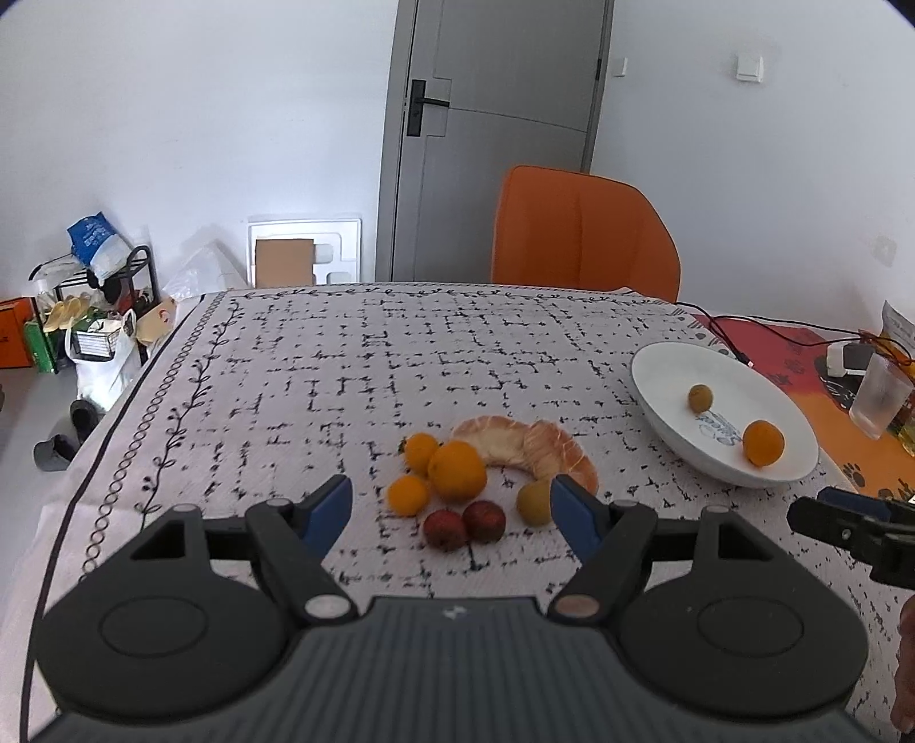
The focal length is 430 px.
1. Looking at a transparency of this image from its reverse side, is the white plate seen at (665, 370) to the left or right?
A) right B) left
B)
2. Suppose the photo fades out column by column, beginning on the left. Is the patterned cloth seen at (271, 393) gone before the middle of the picture?
A) no B) yes
B)
